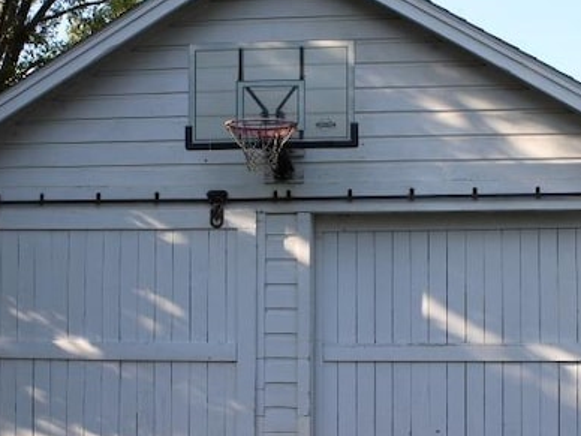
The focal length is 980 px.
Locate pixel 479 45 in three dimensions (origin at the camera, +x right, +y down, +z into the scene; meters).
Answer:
(1.41, -1.28, 7.28)

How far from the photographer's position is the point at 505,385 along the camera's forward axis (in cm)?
759

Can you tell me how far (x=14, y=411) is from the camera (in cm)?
799

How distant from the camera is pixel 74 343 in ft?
25.9

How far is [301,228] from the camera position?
7.69m

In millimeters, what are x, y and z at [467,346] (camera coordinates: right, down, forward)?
(1389, 1008, 7629)

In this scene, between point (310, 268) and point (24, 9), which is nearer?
point (310, 268)

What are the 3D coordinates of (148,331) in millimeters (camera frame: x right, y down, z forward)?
(-1131, 910, 7829)

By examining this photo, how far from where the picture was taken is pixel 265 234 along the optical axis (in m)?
7.73

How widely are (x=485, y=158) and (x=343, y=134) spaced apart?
111 centimetres

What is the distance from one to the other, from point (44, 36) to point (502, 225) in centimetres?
1740

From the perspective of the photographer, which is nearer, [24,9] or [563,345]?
[563,345]

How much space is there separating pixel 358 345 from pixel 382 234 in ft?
2.96

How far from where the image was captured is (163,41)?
7.89 metres

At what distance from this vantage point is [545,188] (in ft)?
24.5

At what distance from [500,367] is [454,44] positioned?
2525mm

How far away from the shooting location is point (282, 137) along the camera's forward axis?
23.9 ft

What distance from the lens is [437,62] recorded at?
7.63 metres

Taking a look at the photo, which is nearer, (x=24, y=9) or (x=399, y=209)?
(x=399, y=209)

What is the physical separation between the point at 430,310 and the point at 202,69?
2626mm

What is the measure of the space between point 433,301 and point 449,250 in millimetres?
424
